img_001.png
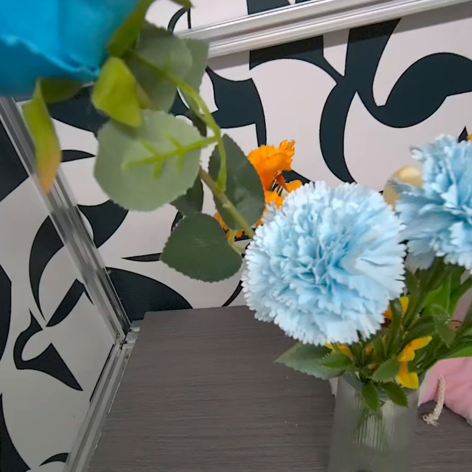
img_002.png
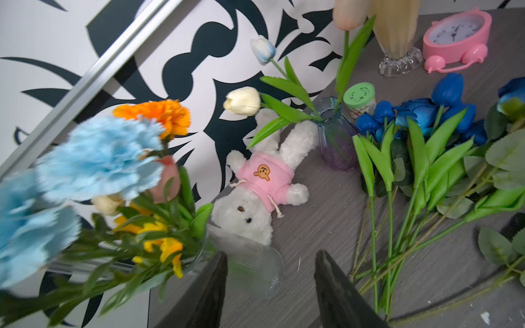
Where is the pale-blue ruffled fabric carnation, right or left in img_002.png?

Left.

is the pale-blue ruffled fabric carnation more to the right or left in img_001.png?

Right.

